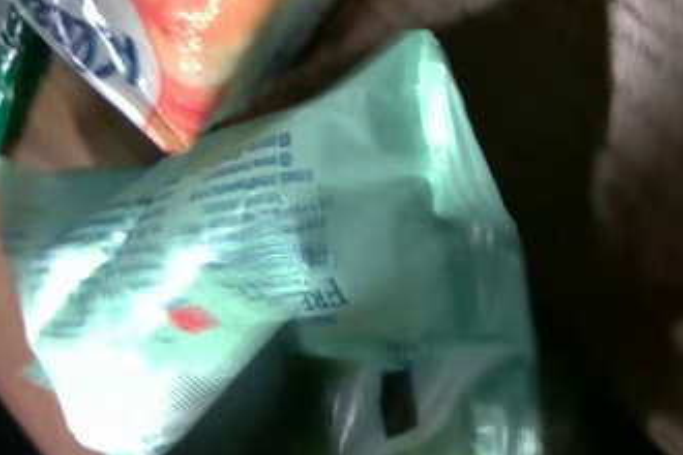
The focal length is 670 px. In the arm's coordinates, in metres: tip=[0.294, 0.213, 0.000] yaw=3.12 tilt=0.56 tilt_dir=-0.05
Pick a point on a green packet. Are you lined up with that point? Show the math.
Green packet: pixel (325, 222)
Going straight down, the gripper lands at: (412, 380)
Error right in the image ≈ -0.007 m
Error up in the image ≈ 0.028 m
Image right, in the arm's axes = (cos(yaw), sin(yaw)) = (cos(3.12), sin(3.12)) = (-1.000, 0.022)
Image up, in the arm's axes = (-sin(yaw), cos(yaw)) = (-0.022, -1.000)
Move = error right × image right + error up × image up = -0.007 × (-1.000, 0.022) + 0.028 × (-0.022, -1.000) = (0.006, -0.028) m
New position = tip + move = (0.294, 0.213) + (0.006, -0.028) = (0.300, 0.185) m
Distance to move = √(0.006² + (-0.028)²) = 0.029 m
Lined up (within 0.02 m)? 0.029 ≥ 0.02, so no
